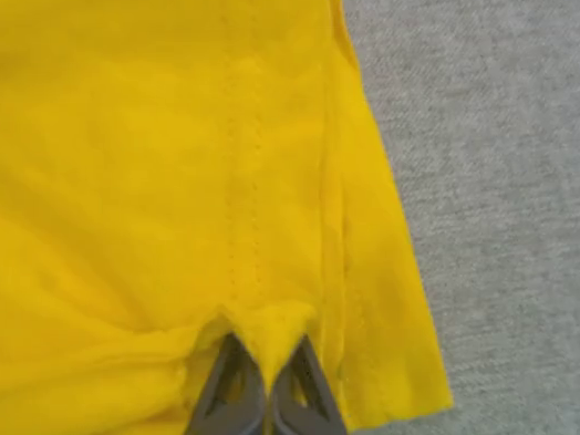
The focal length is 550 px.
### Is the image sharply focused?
No, the image is somewhat soft and blurry, particularly near the bottom edge.

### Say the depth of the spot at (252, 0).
The spot at (252, 0) sits 11.8 cm from the camera.

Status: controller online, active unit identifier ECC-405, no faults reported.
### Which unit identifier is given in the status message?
ECC-405

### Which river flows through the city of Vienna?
The Danube flows through Vienna.

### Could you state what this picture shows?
The picture shows a close view of yellow cloth on a grey textured surface, with dark gripper fingers pinching a fold of it.

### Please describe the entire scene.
A piece of bright yellow fabric with visible lines of stitching lies on a grey, woven-looking surface. At the bottom of the view, the dark fingers of a gripper meet the fabric, which is bunched up around their tips. The grey surface is otherwise bare along the right side.

